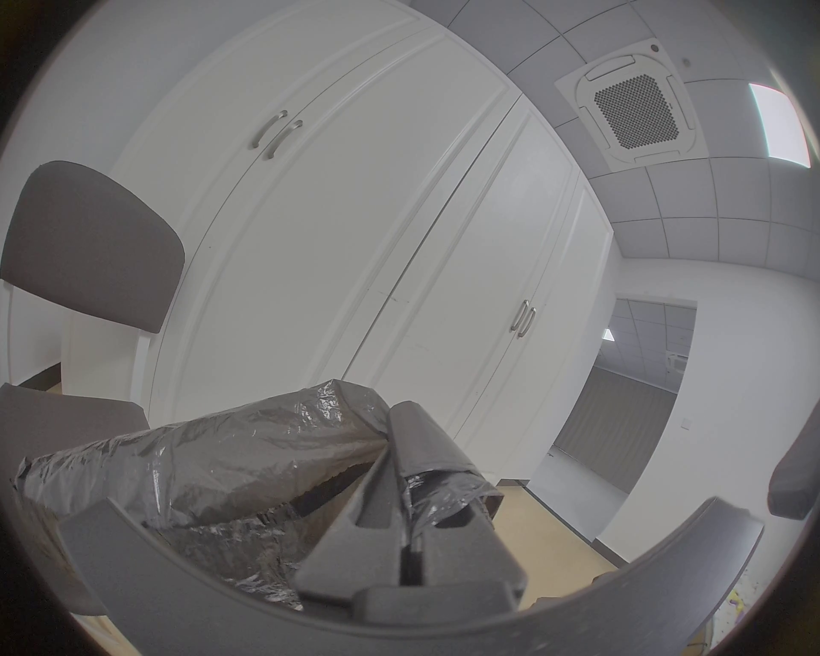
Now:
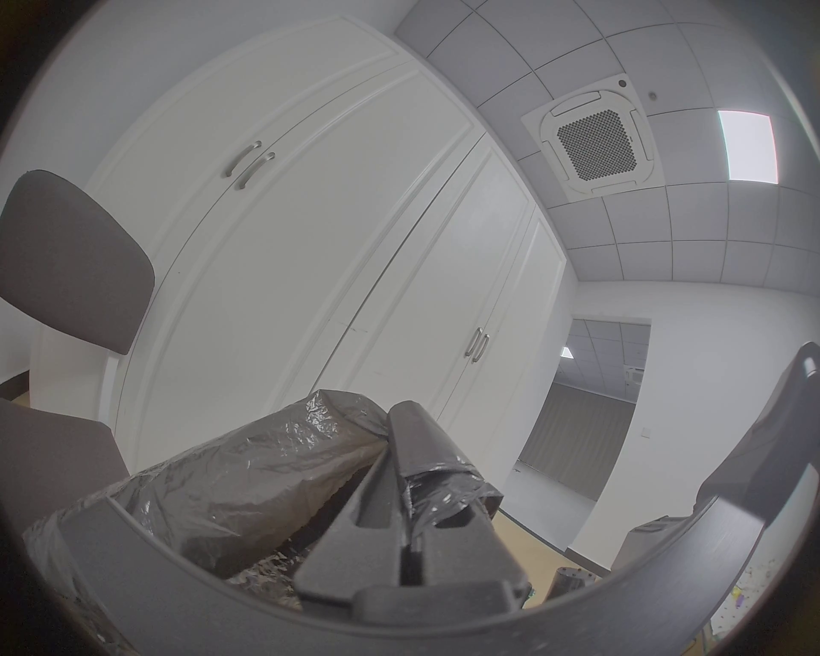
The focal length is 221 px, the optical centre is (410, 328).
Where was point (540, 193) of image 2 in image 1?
[581, 163]
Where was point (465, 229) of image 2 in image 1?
[509, 193]
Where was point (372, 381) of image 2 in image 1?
[413, 355]
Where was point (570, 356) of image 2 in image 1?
[612, 339]
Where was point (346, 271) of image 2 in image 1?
[384, 238]
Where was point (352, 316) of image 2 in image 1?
[392, 286]
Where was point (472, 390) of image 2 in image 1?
[517, 367]
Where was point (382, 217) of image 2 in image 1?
[420, 180]
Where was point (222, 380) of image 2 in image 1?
[258, 354]
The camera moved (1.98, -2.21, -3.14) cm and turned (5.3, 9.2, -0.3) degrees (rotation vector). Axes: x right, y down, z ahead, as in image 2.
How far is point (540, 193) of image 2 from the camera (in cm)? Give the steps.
In image 1: (581, 163)
Lens distortion: too large to triangulate
Depth ≈ 183.1 cm
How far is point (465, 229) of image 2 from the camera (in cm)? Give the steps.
In image 1: (509, 193)
Lens distortion: too large to triangulate
Depth ≈ 65.1 cm
